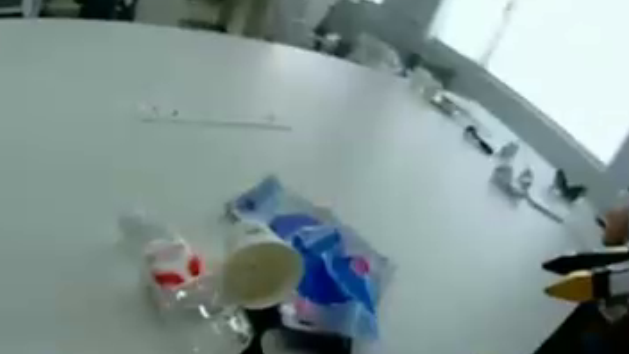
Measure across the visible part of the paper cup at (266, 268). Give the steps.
Real size ≈ 7.1 cm
Edges: (226, 259), (301, 276)
Size in the image = sqrt((301 - 226)^2 + (276 - 259)^2) = 77 px
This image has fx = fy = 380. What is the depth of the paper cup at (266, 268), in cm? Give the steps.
Distance from the camera = focal length * real size / size in the image = 380 * 7.1 / 77 = 35.0 cm
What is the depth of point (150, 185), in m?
0.468
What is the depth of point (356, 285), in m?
0.406
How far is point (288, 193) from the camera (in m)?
0.522
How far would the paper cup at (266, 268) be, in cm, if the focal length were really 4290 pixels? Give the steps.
Distance from the camera = focal length * real size / size in the image = 4290 * 7.1 / 77 = 395.6 cm
